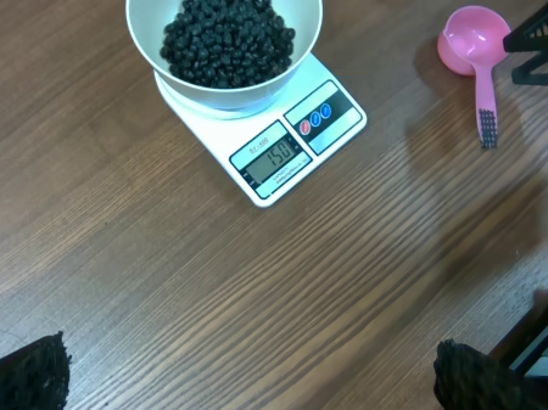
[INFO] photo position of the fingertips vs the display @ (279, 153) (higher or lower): lower
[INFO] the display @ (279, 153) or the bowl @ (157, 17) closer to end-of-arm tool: display
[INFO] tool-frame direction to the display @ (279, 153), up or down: down
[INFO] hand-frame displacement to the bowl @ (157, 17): left 99 mm, up 81 mm, forward 350 mm
